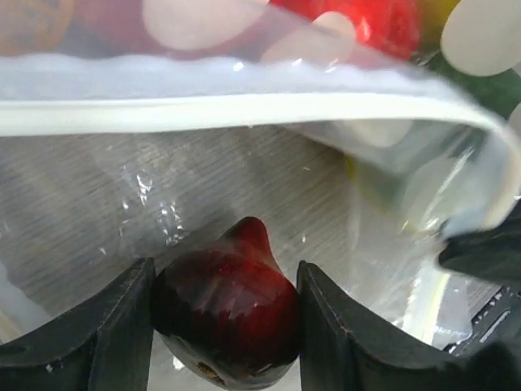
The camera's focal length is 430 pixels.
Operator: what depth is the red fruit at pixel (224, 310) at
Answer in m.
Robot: 0.118 metres
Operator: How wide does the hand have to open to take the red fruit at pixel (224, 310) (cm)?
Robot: 4.1 centimetres
